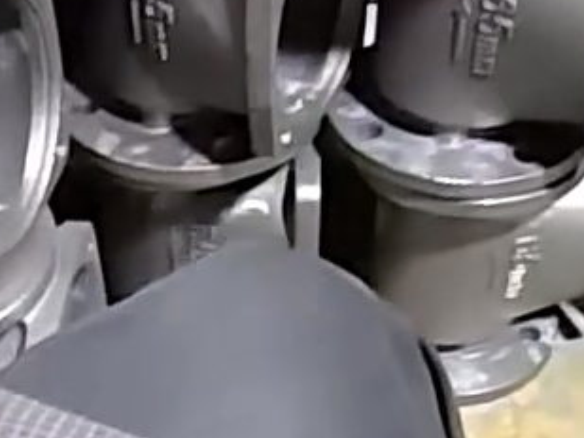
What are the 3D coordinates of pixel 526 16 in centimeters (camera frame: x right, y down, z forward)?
(13.6, -11.7, 71.1)

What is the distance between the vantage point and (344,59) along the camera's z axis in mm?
799

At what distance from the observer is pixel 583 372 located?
92.3cm

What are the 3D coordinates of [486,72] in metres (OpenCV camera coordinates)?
(0.118, -0.088, 0.740)

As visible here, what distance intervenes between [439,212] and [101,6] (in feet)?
0.811

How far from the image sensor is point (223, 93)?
736 millimetres

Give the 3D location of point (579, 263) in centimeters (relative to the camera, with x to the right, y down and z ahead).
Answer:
(20.7, 3.2, 87.0)

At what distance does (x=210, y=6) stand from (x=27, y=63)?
0.351 ft

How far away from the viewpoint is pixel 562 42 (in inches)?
28.31

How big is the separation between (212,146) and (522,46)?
20.5 centimetres

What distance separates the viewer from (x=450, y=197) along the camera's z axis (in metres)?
0.773

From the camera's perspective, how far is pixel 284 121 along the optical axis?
2.382ft

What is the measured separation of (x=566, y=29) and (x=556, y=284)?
232mm

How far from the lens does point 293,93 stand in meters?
0.783

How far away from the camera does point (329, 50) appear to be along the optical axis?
2.620ft

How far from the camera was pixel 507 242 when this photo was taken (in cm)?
83.5

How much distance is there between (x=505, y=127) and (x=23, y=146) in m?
0.294
